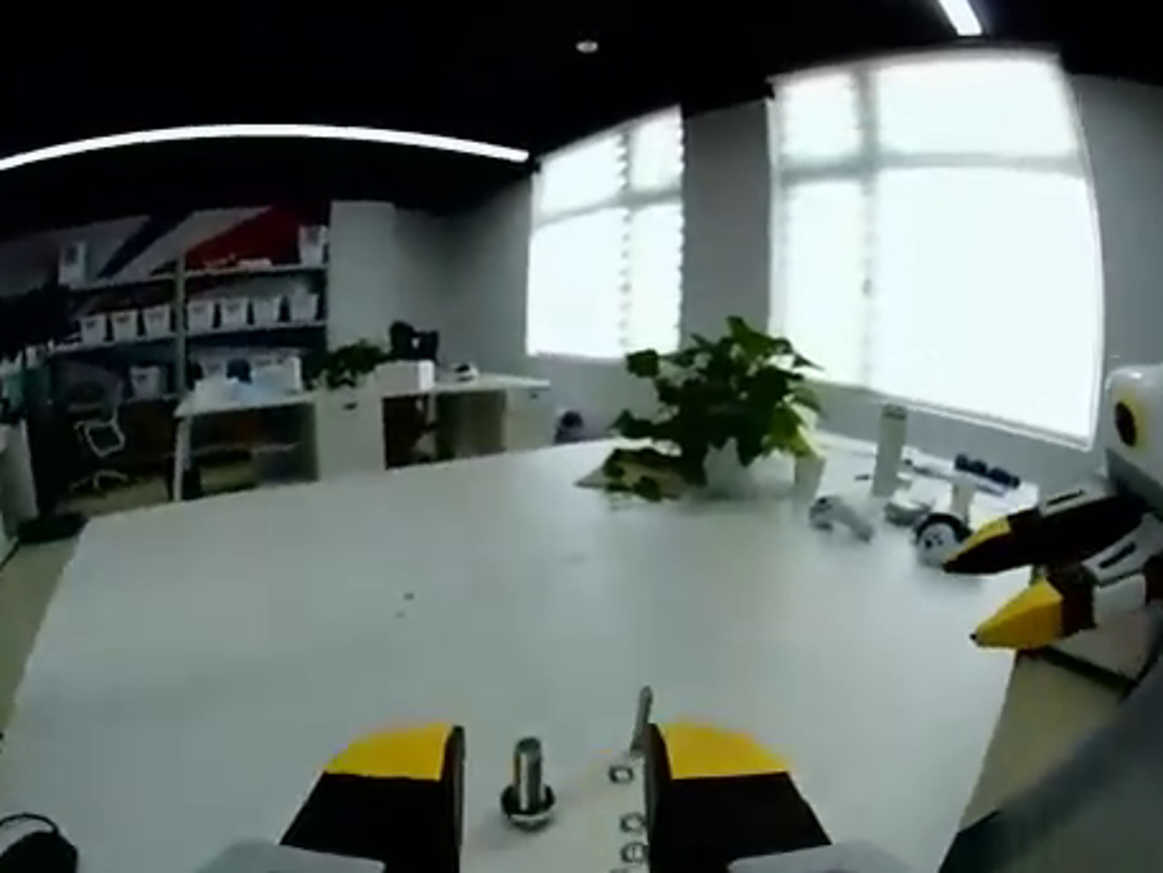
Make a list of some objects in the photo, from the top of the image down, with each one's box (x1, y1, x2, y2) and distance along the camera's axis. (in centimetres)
- white storage bin: [287, 292, 320, 322], 485.4 cm
- white storage bin: [249, 294, 287, 327], 461.9 cm
- white storage bin: [218, 297, 251, 330], 443.3 cm
- white storage bin: [185, 299, 216, 332], 424.0 cm
- white storage bin: [142, 305, 173, 338], 402.2 cm
- green potted plant: [602, 317, 820, 500], 96.3 cm
- green potted plant: [315, 340, 389, 388], 336.0 cm
- white storage bin: [373, 360, 434, 393], 323.1 cm
- white storage bin: [130, 365, 165, 398], 403.9 cm
- office chair: [71, 376, 130, 492], 351.6 cm
- white cabinet: [503, 386, 556, 452], 365.4 cm
- white cabinet: [312, 388, 386, 480], 295.9 cm

